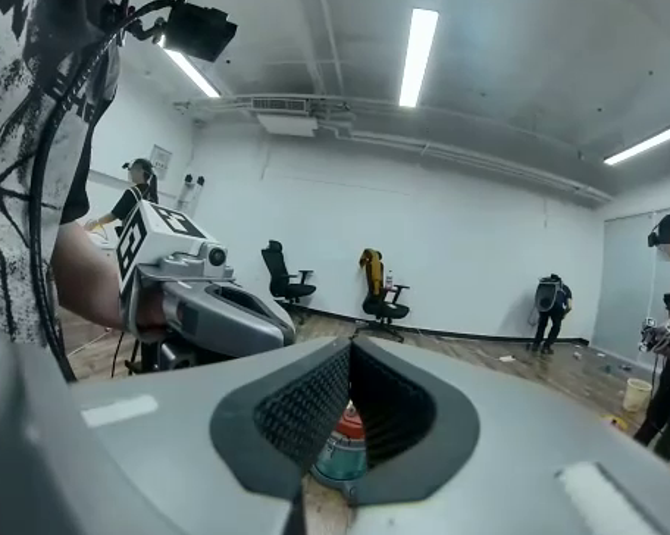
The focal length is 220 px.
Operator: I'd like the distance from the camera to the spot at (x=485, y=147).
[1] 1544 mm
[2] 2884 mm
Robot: 2
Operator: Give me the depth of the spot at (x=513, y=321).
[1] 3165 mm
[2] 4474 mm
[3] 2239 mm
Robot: 1
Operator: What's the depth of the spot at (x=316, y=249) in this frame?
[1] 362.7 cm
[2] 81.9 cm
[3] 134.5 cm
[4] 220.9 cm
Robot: 1
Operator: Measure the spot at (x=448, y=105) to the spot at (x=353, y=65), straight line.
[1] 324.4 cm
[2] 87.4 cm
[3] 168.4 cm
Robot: 3
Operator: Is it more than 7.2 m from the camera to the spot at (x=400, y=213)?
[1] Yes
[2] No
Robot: 2
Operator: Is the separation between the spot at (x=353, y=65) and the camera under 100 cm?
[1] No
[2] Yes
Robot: 1
